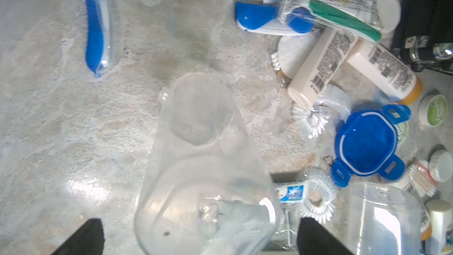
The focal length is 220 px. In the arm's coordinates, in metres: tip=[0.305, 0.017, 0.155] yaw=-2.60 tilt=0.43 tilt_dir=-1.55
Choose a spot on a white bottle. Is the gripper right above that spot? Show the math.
White bottle: at (336, 41)
Where the gripper would land: (169, 137)
Gap right in the image ≈ 0.191 m
Gap up in the image ≈ 0.100 m
Image right, in the arm's axes = (cos(yaw), sin(yaw)) = (cos(-2.60), sin(-2.60)) = (-0.857, -0.516)
Image up, in the arm's axes = (-sin(yaw), cos(yaw)) = (0.516, -0.857)
Move = gap right × image right + gap up × image up = 0.191 × (-0.857, -0.516) + 0.100 × (0.516, -0.857) = (-0.112, -0.184) m
Target = tip + move = (0.305, 0.017) + (-0.112, -0.184) = (0.193, -0.167) m
Distance to move = √((-0.112)² + (-0.184)²) = 0.215 m
Lined up (within 0.02 m)? 0.215 ≥ 0.02, so no
